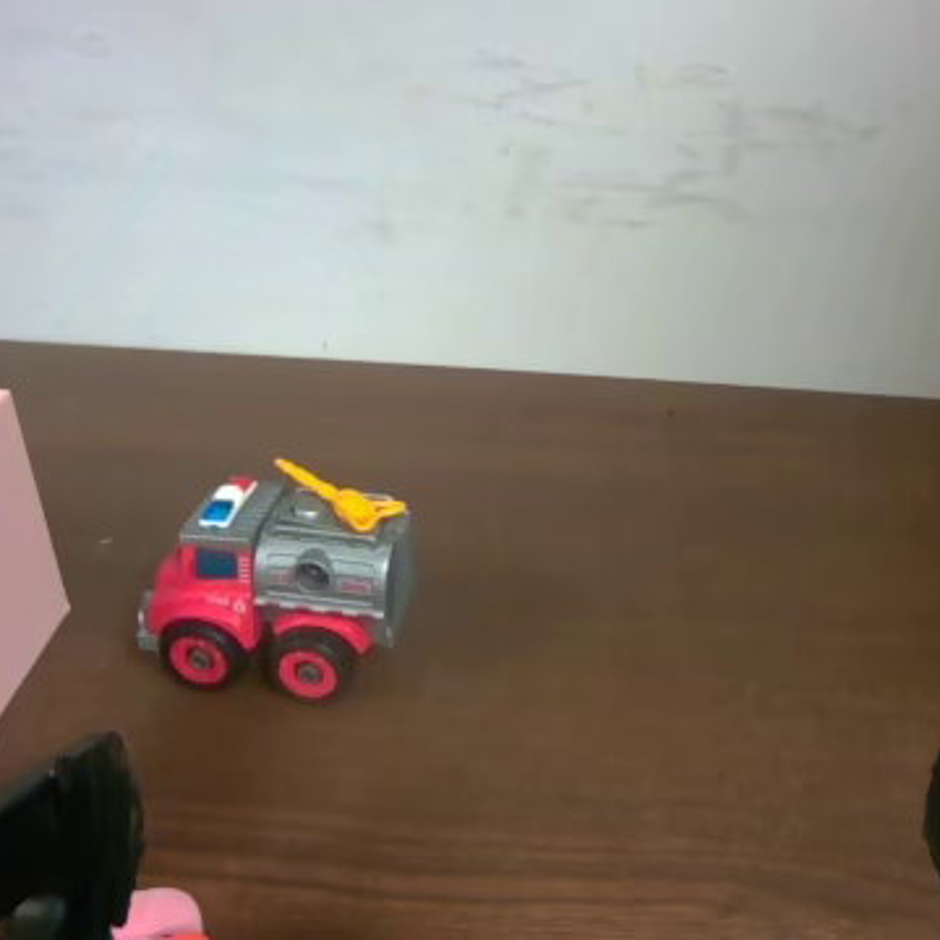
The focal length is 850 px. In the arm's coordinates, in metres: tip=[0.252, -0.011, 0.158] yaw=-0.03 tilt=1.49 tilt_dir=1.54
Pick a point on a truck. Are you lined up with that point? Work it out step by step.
Truck: pixel (280, 588)
Spot straight below the gripper: below the picture
Gap right in the picture: about -0.088 m
Gap up in the picture: about 0.181 m
Picture right, in the arm's axes = (cos(yaw), sin(yaw)) = (cos(-0.03), sin(-0.03)) = (1.000, -0.030)
Picture up, in the arm's axes = (-sin(yaw), cos(yaw)) = (0.030, 1.000)
Move = gap right * picture right + gap up * picture up = -0.088 * (1.000, -0.030) + 0.181 * (0.030, 1.000) = (-0.083, 0.184) m
New position = tip + move = (0.252, -0.011) + (-0.083, 0.184) = (0.169, 0.173) m
Distance to move = sqrt((-0.083)^2 + 0.184^2) = 0.202 m
Lined up (within 0.02 m)? 0.202 >= 0.02, so no
